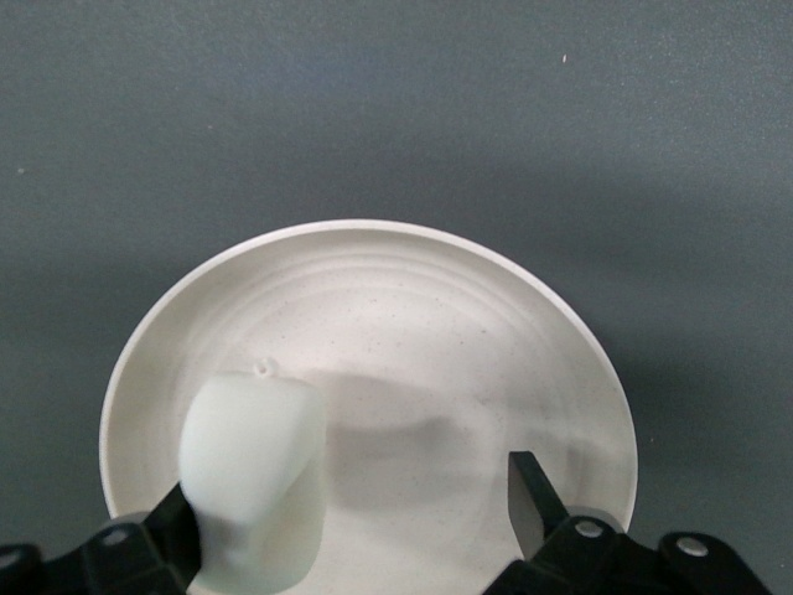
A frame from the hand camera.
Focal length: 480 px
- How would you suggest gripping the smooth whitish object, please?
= Gently, by its sides
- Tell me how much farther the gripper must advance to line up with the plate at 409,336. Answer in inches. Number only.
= 0.9
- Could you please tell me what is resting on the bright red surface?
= The surface is actually grey, and a pale round dish with a smooth whitish object in it is resting there.
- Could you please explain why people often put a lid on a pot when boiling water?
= A lid traps heat and steam, so the water boils faster and uses less energy.
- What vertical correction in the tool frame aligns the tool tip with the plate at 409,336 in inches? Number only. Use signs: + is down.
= -1.9
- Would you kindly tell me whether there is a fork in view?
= No, there is no fork in view.
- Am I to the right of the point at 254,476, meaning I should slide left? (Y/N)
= Y
